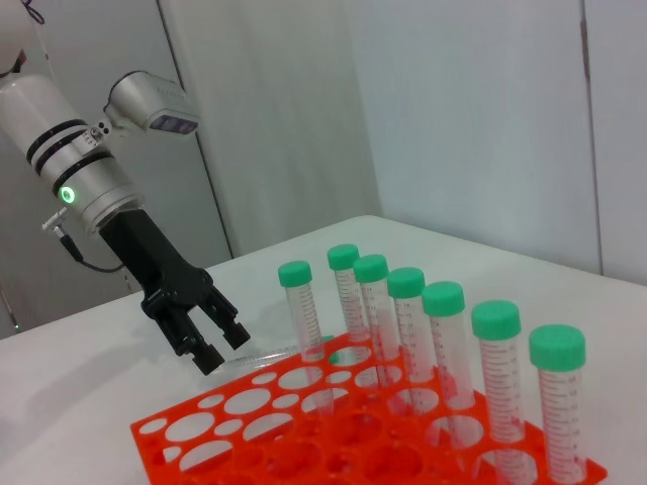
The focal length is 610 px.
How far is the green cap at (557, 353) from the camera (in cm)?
27.3
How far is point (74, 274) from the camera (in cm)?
199.2
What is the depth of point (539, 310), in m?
0.547
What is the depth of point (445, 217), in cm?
78.7
